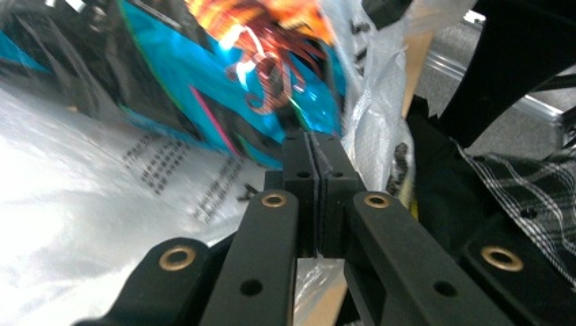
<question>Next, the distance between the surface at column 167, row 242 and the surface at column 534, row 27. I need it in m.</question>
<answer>0.365 m.</answer>
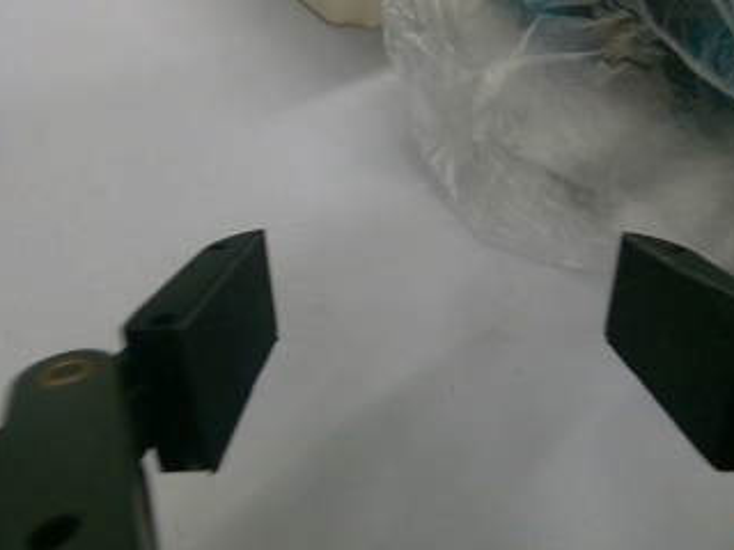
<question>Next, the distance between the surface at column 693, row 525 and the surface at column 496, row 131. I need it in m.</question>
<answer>0.152 m.</answer>
